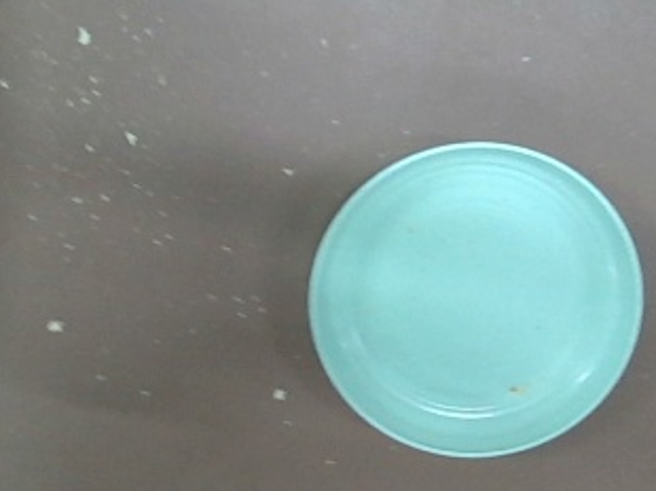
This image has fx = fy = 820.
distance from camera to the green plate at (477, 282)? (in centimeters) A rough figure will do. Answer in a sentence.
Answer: The green plate at (477, 282) appears at a camera distance of 51 centimeters.
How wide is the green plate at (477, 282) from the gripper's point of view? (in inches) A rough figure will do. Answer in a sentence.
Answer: In reality, the green plate at (477, 282) is 8 inches wide.
